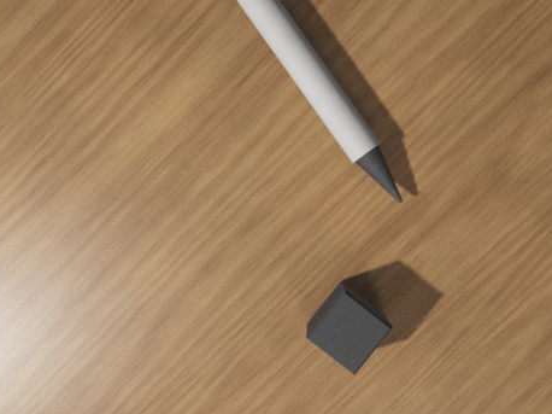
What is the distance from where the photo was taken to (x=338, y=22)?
229mm

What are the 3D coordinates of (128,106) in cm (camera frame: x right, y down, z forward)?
(-6.9, -4.7, 23.7)

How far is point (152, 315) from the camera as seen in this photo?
0.236 meters

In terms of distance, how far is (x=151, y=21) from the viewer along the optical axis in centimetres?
23.6

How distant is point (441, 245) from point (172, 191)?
13.1cm

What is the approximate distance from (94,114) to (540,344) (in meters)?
0.241

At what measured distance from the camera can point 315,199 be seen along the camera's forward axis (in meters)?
0.230

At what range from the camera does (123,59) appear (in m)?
0.237

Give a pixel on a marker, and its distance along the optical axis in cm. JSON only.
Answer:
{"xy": [300, 59], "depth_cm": 21.5}

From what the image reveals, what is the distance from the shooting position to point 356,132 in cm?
21.3

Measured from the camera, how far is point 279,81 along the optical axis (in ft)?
0.758

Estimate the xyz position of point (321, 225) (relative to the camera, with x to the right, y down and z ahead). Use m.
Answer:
(0.022, 0.009, 0.230)

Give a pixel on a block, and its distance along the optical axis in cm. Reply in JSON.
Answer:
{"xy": [347, 327], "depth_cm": 20.3}

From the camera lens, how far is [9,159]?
0.791 feet

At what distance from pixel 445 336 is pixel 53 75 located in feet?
0.734

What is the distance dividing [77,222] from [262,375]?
115 millimetres
